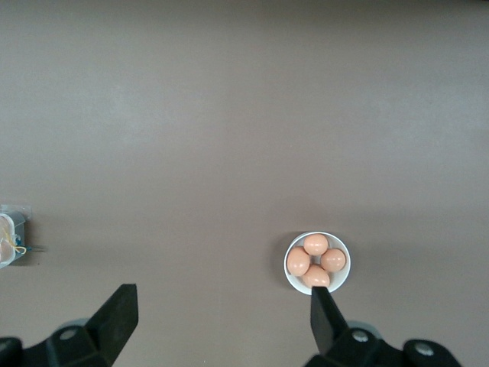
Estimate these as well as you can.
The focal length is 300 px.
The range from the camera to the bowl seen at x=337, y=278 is 54 centimetres.
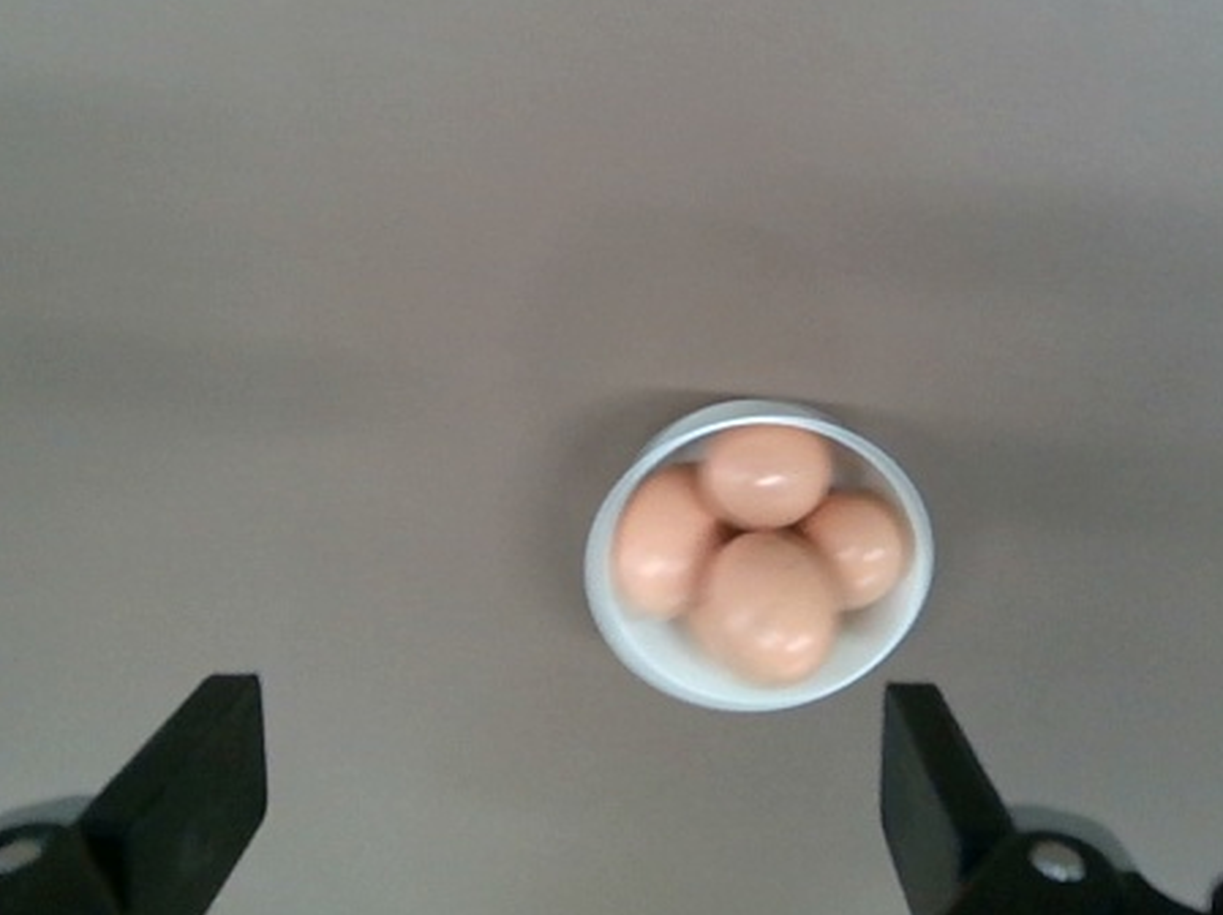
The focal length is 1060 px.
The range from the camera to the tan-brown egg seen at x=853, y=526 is 37 centimetres.
